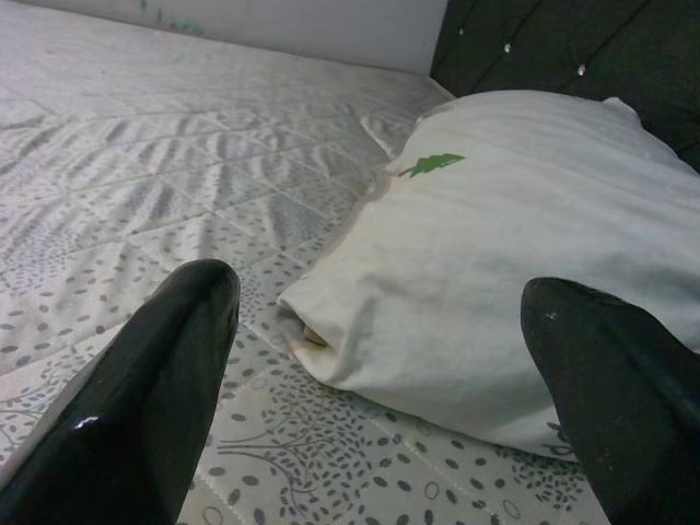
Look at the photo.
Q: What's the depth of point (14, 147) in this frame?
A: 502 millimetres, roughly.
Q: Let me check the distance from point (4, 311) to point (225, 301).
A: 304 millimetres or so.
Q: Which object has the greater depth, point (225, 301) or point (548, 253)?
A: Probably point (548, 253).
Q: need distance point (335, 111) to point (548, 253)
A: About 700 millimetres, straight-line.
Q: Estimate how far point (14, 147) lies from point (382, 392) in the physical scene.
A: They're about 501 millimetres apart.
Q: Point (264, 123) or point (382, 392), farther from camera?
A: Probably point (264, 123).
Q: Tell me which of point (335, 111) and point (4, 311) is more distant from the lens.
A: Point (335, 111) is further.
